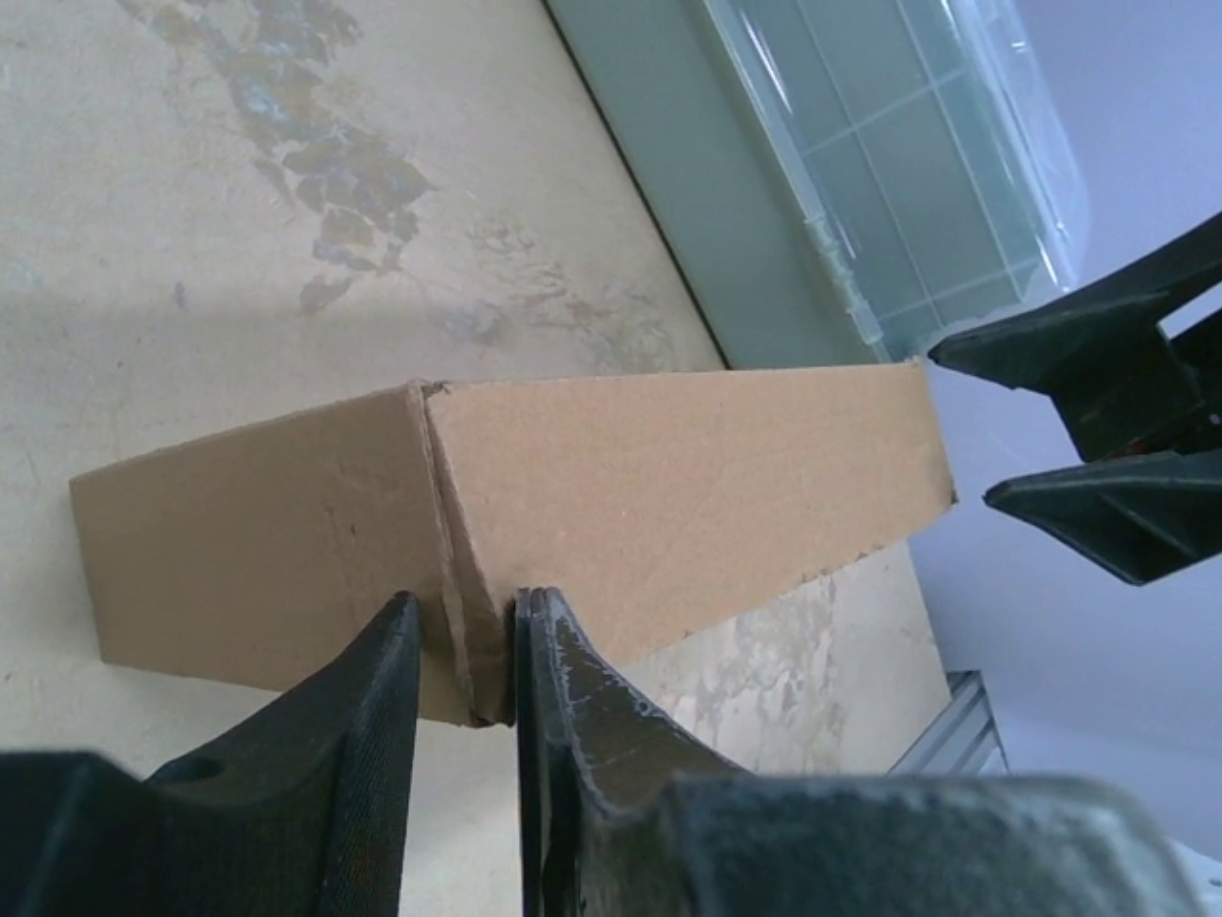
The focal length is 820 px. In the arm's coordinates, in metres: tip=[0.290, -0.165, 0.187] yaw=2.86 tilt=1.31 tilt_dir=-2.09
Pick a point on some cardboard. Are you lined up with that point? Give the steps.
Cardboard: at (671, 491)
Spot straight below the gripper: (480, 600)
Offset right in the image ≈ 0.046 m
Offset up in the image ≈ 0.030 m
Image right, in the arm's axes = (cos(yaw), sin(yaw)) = (cos(2.86), sin(2.86)) = (-0.961, 0.278)
Image up, in the arm's axes = (-sin(yaw), cos(yaw)) = (-0.278, -0.961)
Move = offset right × image right + offset up × image up = 0.046 × (-0.961, 0.278) + 0.030 × (-0.278, -0.961) = (-0.053, -0.016) m
New position = tip + move = (0.290, -0.165) + (-0.053, -0.016) = (0.237, -0.181) m
Length of the move = √((-0.053)² + (-0.016)²) = 0.055 m
Lined up (within 0.02 m)? 0.055 ≥ 0.02, so no
